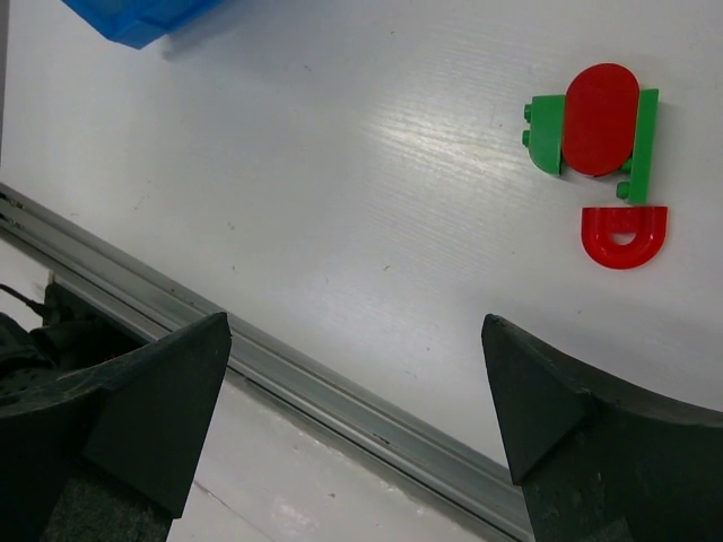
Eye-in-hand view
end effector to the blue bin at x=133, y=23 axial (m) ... 0.314
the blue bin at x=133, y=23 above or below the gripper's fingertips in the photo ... above
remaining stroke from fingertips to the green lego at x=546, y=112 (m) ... 0.164
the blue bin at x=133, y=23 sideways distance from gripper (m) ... left: 0.197
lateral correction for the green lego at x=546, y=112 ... right
